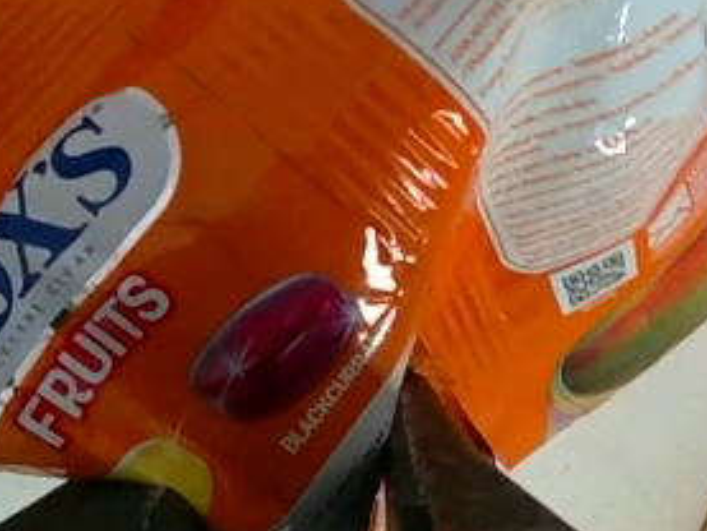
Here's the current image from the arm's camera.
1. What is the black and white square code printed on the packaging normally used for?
It is normally scanned with a phone or reader to bring up information.
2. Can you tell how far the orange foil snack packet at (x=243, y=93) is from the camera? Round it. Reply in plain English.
That's 10cm.
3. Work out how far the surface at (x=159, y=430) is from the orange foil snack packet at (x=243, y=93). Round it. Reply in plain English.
Somewhere around 3cm.
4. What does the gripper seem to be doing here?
It seems to be gripping or reaching for the shiny orange packaging.
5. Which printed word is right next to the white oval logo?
The word "FRUITS" is just below it.
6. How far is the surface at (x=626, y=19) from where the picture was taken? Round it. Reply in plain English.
Roughly 11cm.
